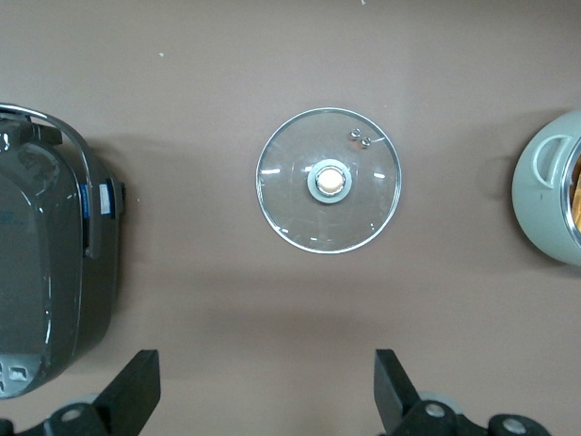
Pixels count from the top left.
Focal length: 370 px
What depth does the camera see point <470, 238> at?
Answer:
24.1 inches
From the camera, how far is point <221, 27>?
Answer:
23.3 inches
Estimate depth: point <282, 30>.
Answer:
23.2 inches
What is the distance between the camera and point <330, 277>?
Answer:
24.6 inches
